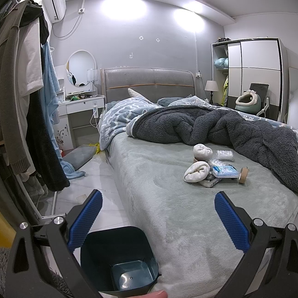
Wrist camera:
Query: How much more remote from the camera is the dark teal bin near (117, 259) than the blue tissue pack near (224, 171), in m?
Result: 0.14 m.
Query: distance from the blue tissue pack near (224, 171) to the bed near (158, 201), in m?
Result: Estimated: 0.20 m.
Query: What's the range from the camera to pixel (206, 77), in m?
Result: Somewhere near 2.38 m.
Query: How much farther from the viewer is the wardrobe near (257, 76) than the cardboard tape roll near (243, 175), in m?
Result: Roughly 1.22 m.
